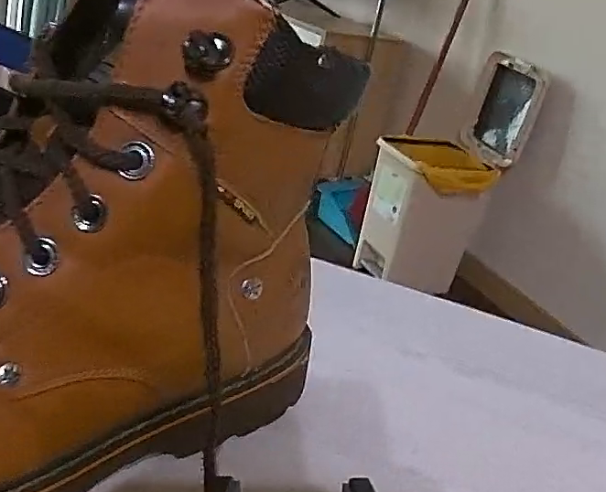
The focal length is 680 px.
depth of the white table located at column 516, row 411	1.1 feet
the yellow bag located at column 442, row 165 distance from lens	5.7 feet
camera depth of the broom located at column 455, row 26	6.2 feet
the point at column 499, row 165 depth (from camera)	5.8 feet
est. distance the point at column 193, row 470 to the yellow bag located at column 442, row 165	5.2 feet
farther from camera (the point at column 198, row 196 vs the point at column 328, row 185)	the point at column 328, row 185
